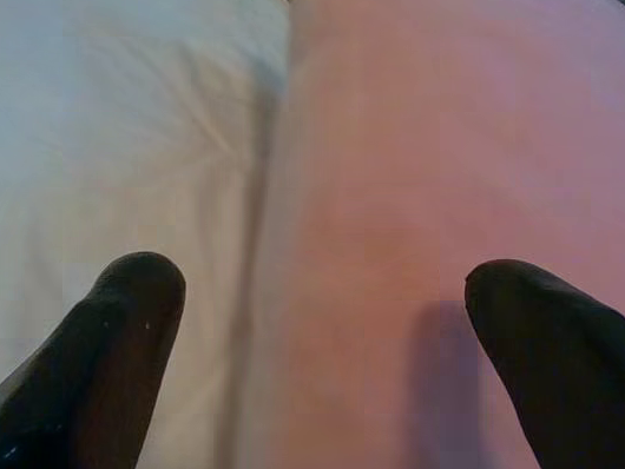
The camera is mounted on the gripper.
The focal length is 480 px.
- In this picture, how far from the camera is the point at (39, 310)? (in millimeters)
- 202 mm
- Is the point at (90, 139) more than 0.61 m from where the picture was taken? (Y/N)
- N
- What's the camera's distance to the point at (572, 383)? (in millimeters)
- 73 mm
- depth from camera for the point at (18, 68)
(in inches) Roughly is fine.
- 10 in
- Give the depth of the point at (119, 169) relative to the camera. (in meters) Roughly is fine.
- 0.26 m
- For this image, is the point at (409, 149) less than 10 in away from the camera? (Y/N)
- Y
